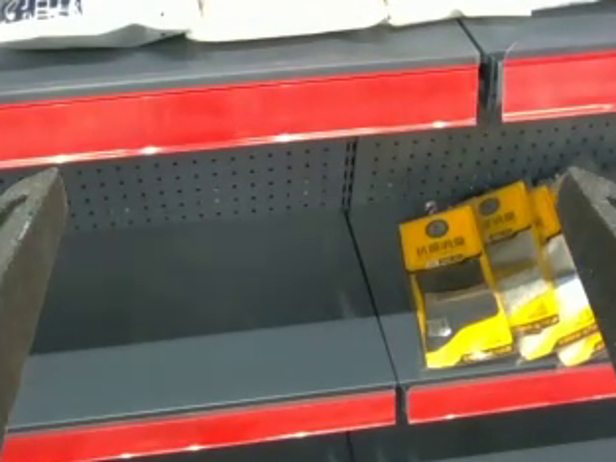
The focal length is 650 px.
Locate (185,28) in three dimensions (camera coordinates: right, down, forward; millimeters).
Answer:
(-78, -128, 402)

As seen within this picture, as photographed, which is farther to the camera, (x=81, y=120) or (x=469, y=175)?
(x=469, y=175)

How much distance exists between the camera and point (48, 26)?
1.270 ft

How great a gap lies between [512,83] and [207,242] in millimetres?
520

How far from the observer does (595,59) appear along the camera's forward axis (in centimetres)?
43.0

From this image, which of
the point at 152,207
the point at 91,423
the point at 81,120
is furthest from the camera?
the point at 152,207

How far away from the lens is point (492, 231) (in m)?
0.84

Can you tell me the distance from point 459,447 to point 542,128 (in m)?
0.54

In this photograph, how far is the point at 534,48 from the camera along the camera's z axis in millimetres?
424

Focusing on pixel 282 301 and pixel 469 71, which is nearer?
pixel 469 71

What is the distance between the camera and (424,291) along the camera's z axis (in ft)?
2.63

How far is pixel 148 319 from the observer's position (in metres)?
0.78

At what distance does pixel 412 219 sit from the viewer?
2.936 feet

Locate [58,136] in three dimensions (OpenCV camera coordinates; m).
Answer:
(-0.158, -0.059, 0.393)

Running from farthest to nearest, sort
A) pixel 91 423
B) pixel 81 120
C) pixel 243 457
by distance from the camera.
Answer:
pixel 243 457
pixel 91 423
pixel 81 120

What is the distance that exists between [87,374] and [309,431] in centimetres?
26.3

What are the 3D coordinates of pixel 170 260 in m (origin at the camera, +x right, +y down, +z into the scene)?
(-0.183, 0.039, 0.838)

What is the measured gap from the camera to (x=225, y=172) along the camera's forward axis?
83.7 cm

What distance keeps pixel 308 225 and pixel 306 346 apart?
0.19 m

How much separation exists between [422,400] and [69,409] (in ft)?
1.28

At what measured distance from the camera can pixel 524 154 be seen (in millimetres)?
893

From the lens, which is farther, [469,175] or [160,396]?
[469,175]

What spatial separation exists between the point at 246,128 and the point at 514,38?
186 millimetres
